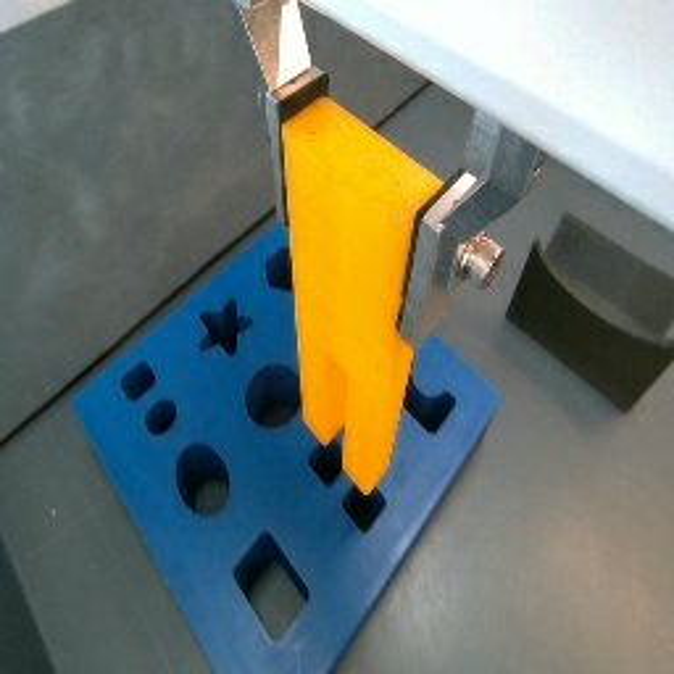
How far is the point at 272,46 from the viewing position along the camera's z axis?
0.129 meters

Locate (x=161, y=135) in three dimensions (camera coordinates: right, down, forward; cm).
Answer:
(-16.3, -14.9, 39.8)

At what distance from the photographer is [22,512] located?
1.036 feet

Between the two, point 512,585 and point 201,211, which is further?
point 201,211

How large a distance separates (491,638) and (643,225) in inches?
15.33

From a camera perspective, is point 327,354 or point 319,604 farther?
point 319,604

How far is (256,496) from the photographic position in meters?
0.269

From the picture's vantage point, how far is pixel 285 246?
1.231 ft

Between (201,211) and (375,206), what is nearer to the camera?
(375,206)

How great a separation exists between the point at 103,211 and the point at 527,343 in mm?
402

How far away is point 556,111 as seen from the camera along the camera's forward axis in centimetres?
6.6

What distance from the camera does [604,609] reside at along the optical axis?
0.281m

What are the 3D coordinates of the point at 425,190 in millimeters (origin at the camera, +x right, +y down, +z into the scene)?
(28, -32, 119)

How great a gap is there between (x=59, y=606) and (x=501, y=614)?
30.7 centimetres

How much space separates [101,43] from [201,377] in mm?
255

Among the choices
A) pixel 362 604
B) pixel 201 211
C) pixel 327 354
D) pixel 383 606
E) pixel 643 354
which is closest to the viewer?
pixel 327 354

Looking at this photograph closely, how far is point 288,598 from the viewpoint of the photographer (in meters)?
0.286

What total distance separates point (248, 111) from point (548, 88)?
1.400 feet

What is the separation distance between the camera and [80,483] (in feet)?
1.070

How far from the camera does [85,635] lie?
0.276m

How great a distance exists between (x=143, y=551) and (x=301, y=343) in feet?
0.650

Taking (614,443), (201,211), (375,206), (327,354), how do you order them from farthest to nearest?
(201,211) > (614,443) > (327,354) > (375,206)

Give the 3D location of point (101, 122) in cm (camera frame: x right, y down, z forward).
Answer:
(-20.7, -14.8, 37.1)
